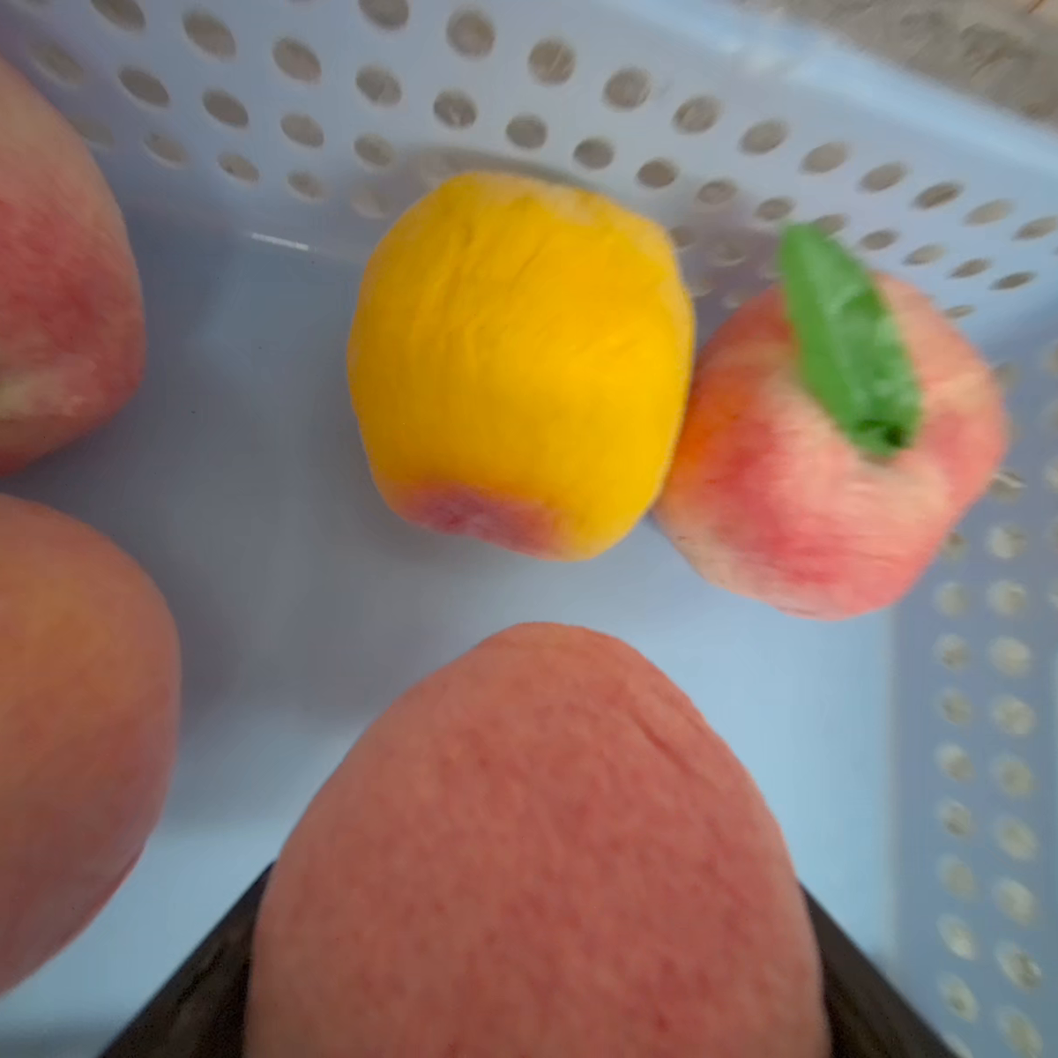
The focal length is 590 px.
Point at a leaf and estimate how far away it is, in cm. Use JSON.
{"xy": [853, 361], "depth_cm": 11.5}
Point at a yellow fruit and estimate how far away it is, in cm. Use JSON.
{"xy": [525, 310], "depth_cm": 9.9}
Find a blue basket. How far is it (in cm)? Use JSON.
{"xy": [1024, 729], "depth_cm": 15.6}
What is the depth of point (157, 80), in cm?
11.3
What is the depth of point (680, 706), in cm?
7.7
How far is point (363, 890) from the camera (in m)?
0.062
